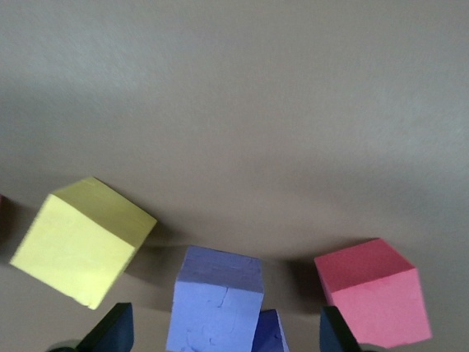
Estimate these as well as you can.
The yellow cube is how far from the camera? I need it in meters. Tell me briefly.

0.210 meters, roughly.

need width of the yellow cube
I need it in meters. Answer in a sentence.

I'd estimate 0.066 meters.

